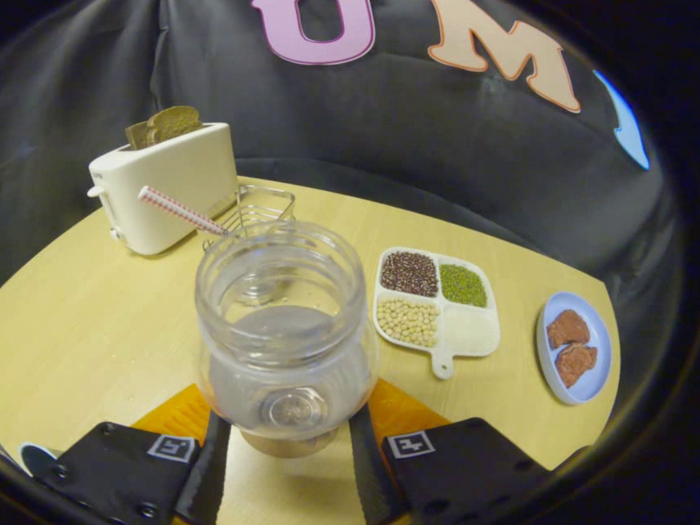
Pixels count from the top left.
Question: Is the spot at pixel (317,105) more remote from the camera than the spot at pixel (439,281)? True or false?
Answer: True.

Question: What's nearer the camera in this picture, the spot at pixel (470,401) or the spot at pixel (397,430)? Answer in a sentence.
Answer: Between the spot at pixel (470,401) and the spot at pixel (397,430), the one that comes first in depth is the spot at pixel (397,430).

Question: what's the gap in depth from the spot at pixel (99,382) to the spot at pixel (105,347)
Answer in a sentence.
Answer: Along the depth axis, the spot at pixel (105,347) lies beyond the spot at pixel (99,382) by 0.033m.

